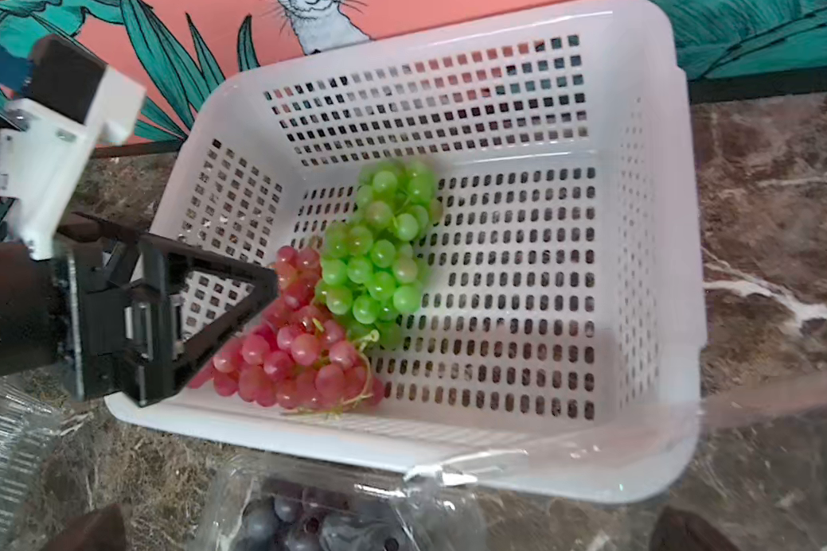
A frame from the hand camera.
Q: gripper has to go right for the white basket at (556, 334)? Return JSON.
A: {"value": true}
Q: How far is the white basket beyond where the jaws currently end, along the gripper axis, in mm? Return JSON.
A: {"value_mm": 227}
